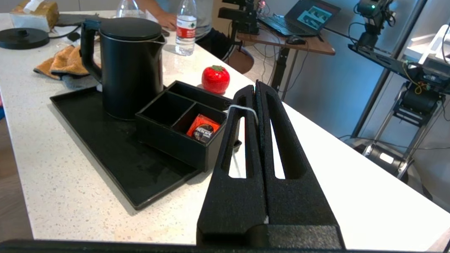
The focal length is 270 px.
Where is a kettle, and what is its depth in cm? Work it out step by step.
Location: (128, 75)
Opposite edges: (119, 118), (124, 17)
Size in the image = √((124 - 119)² + (118 - 17)²) = 101 px
Actual size ≈ 21.2 cm
Depth = focal length × actual size / size in the image = 270 × 21.2 / 101 = 56.7 cm
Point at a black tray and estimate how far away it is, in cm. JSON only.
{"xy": [147, 172], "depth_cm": 46.9}
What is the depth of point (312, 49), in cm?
128.9
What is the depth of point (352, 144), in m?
1.603
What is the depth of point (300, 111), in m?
1.955
